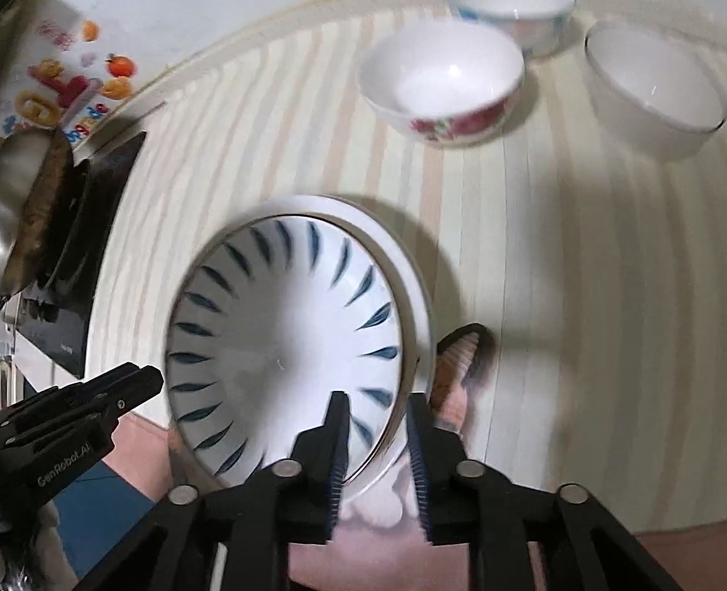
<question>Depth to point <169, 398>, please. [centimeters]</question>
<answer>The camera is 23.4 cm from point <169, 398>.</answer>
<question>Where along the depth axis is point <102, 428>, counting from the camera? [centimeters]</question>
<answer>Maybe 16.6 cm.</answer>
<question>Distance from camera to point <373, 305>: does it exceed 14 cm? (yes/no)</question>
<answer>Yes</answer>
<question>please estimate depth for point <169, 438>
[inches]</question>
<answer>About 11.1 in.</answer>
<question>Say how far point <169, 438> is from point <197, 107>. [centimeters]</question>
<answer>approx 43.2 cm</answer>
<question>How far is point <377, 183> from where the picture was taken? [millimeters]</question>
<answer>Close to 258 mm.</answer>
